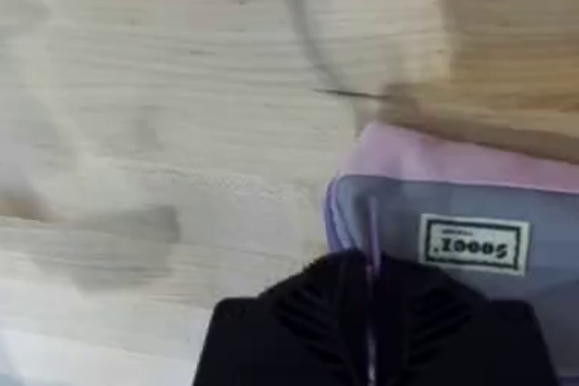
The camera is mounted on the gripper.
The white label: how wide in centimetres?

1.9 cm

The white label, length end to end?
(A) 1.8 cm
(B) 4.1 cm
(C) 2.7 cm

B

